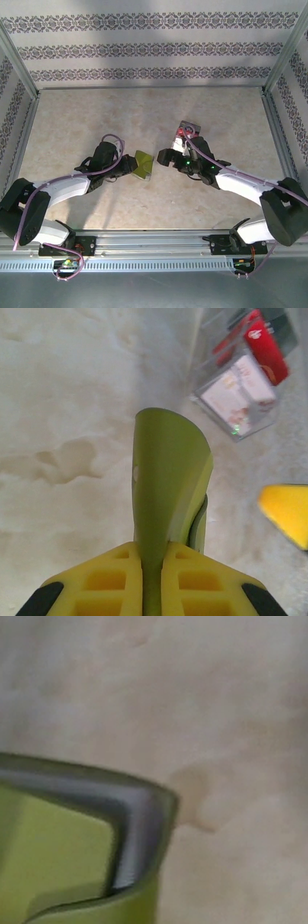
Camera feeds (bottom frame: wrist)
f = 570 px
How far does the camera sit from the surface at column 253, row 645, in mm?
210 millimeters.
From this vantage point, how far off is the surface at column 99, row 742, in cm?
27.3 centimeters.
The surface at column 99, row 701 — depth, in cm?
27.7 centimeters.
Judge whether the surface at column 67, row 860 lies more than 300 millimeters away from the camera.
No.
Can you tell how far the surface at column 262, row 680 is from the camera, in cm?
20.5 centimeters.
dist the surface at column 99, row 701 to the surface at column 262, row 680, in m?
0.097 meters.
